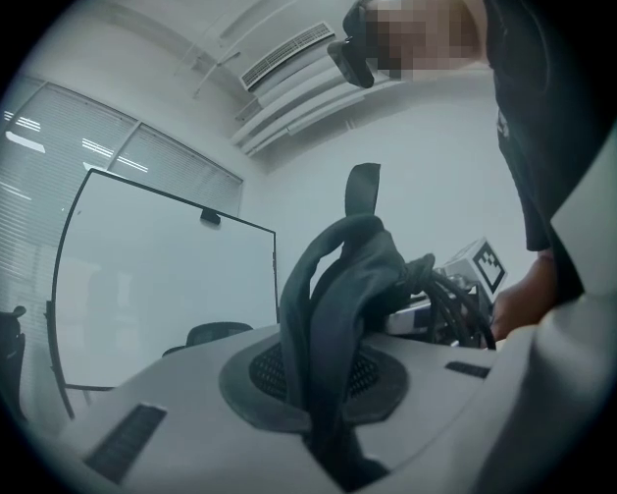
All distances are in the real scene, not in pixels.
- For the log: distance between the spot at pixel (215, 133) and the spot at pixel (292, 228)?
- 1.333 m
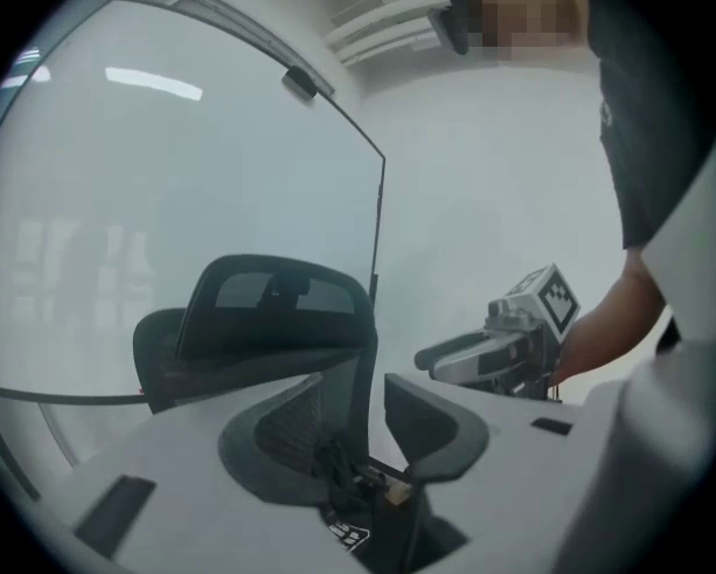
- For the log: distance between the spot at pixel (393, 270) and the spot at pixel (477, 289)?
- 0.402 m
